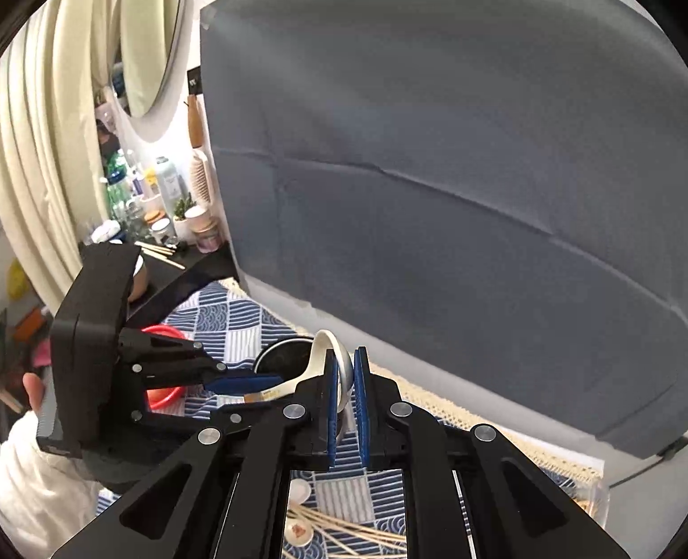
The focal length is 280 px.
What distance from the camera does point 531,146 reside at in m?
0.202

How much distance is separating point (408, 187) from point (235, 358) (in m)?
0.410

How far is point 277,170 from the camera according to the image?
16.18 inches

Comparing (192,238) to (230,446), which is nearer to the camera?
(230,446)

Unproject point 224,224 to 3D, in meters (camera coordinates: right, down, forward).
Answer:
(-0.281, -0.131, 0.597)

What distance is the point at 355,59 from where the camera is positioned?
0.804 feet

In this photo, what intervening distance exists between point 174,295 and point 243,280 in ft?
0.614

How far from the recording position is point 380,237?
0.377 metres

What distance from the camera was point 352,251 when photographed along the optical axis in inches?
16.60

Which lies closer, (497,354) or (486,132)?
(486,132)

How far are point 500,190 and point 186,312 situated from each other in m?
0.615

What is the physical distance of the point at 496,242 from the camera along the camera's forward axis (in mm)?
281

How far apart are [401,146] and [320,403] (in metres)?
0.289

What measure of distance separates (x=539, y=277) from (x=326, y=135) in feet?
1.055

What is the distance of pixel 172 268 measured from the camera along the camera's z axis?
55.6 centimetres

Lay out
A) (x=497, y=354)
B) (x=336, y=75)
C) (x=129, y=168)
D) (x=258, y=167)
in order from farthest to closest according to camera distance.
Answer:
(x=129, y=168) → (x=258, y=167) → (x=497, y=354) → (x=336, y=75)

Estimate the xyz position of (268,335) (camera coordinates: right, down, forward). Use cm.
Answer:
(-14.5, 10.6, 50.8)

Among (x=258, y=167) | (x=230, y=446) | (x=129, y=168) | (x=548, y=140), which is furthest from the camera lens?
(x=129, y=168)

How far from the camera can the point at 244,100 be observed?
35.9cm

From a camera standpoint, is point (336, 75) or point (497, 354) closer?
point (336, 75)

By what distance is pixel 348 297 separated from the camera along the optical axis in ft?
1.614

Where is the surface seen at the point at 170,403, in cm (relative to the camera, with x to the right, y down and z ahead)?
(-30.3, 21.5, 37.7)

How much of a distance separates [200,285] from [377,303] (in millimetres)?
420
